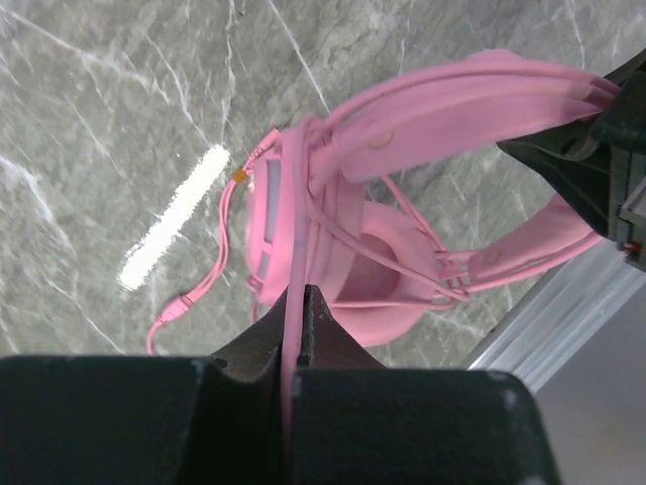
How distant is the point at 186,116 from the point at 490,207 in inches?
11.52

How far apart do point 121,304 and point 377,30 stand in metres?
0.337

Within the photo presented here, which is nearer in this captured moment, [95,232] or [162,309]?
[95,232]

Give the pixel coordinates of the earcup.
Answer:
[378, 262]

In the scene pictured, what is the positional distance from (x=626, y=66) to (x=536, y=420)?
0.571ft

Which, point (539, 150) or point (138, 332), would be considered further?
point (138, 332)

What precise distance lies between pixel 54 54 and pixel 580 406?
0.642m

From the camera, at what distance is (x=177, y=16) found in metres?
0.313

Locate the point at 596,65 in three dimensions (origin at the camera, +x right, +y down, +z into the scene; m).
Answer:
(0.251, -0.164, 0.357)

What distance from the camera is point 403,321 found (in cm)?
26.3

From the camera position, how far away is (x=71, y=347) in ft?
1.242

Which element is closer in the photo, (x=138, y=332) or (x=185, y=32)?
(x=185, y=32)

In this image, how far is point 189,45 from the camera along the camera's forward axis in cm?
31.9

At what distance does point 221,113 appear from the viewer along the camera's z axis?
336mm

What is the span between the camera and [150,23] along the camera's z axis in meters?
0.312

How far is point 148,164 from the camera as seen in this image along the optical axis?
34.1 centimetres

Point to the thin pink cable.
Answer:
[295,323]

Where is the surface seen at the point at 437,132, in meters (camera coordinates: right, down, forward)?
(0.044, -0.043, 0.150)

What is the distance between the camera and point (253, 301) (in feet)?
1.264

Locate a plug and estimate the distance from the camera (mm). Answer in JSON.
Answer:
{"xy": [168, 311], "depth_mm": 378}
